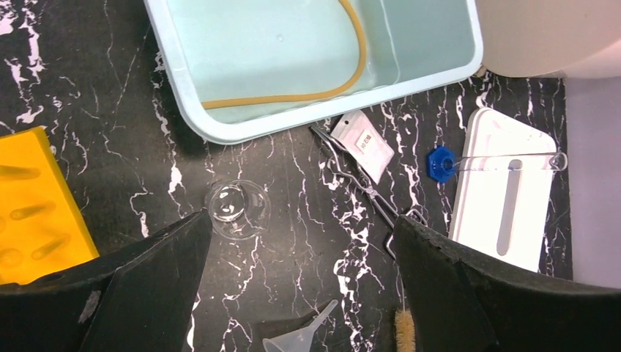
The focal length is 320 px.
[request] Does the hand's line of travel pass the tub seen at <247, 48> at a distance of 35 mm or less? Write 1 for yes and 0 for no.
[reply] 0
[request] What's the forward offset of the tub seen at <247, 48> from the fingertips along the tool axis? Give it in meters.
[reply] 0.262 m.
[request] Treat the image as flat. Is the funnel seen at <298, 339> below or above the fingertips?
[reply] Below.
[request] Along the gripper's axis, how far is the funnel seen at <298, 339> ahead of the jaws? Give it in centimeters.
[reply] 1.6 cm.
